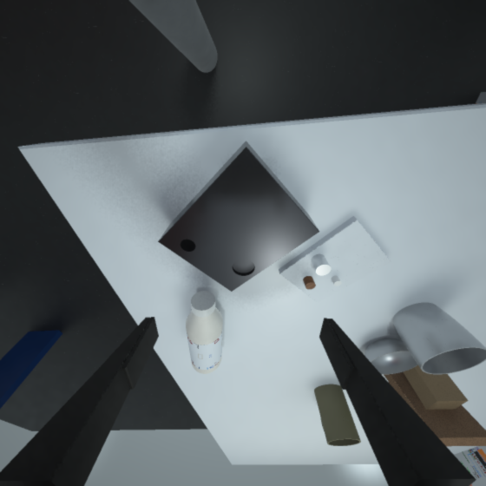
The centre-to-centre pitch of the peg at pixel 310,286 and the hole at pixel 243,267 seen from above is 9 cm.
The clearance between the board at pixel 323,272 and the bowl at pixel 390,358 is 15 cm.
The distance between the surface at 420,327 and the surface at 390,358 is 14 cm.
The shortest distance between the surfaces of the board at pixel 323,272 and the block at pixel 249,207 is 4 cm.
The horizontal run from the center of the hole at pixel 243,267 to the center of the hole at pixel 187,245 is 6 cm.
